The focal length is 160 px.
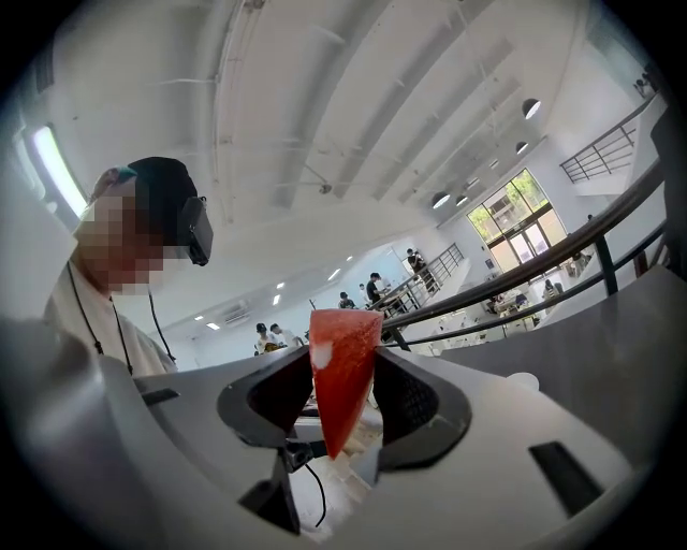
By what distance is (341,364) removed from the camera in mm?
83

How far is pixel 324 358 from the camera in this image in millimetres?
82

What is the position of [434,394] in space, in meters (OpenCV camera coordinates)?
(0.038, 0.051, 0.053)

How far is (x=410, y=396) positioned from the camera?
6.6cm

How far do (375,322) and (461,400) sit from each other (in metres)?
0.062

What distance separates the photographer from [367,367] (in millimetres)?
90

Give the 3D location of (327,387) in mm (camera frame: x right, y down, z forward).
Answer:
(-9, 65, 80)

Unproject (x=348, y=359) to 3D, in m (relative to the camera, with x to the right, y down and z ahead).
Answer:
(0.002, 0.049, 0.085)

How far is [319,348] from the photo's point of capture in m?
0.084

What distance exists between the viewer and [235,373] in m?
0.062

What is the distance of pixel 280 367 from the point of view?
0.075m

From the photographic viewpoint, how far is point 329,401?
0.264 feet

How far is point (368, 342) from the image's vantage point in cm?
9.2
